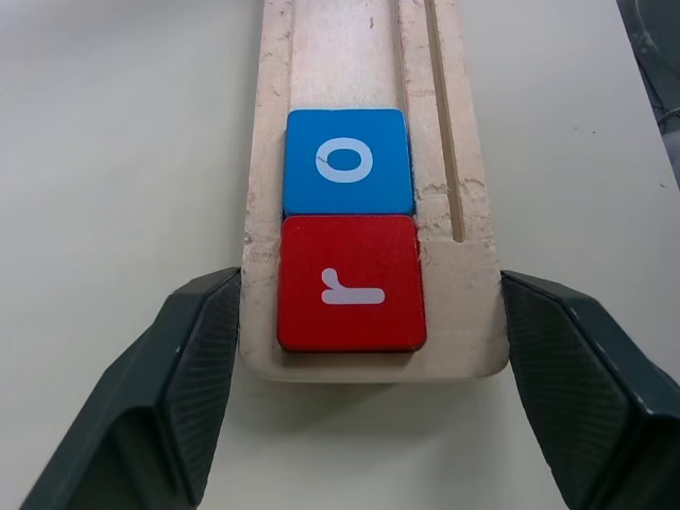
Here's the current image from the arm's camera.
The surface at (x=186, y=309) and the surface at (x=458, y=302): which of them is farther from the lens?

surface at (x=458, y=302)

What's the additional depth of the tray near (x=351, y=64) compared with the surface at (x=171, y=364)? Report lengths in cm. Round it. Number only.

6

From the camera, how far is the surface at (x=181, y=174)? Report lengths in cm. Round it. Number only.

13

Work out how far the surface at (x=616, y=494) is from the camera's viewpoint. Report lengths in cm. Round it. Number only.

6

